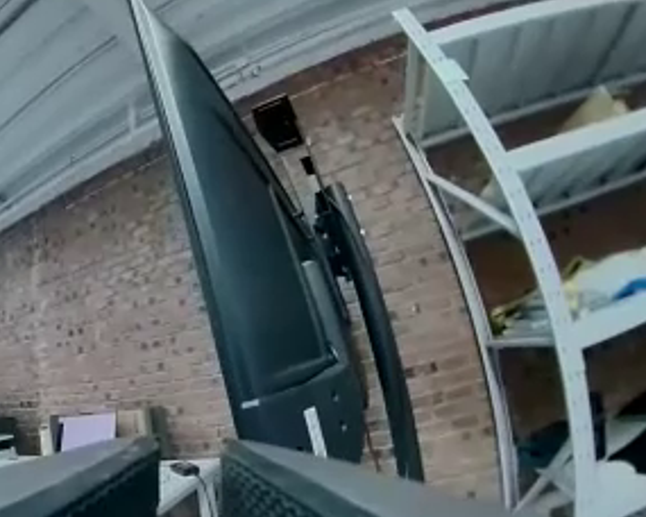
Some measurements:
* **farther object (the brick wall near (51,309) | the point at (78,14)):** the brick wall near (51,309)
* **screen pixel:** (243,261)
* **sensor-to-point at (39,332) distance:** 1.63 meters
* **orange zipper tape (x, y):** orange zipper tape not found
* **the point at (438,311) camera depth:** 1.41 meters
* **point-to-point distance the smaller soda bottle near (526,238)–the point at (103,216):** smaller soda bottle not visible
